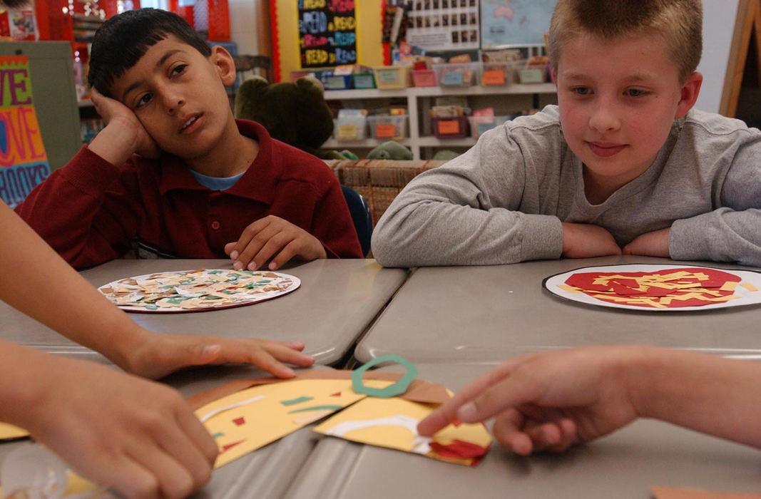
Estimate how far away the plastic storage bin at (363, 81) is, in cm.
392.0
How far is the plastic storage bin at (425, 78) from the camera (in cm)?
375.4
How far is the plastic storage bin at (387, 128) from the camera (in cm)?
385.9
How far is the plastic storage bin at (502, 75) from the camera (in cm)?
354.3
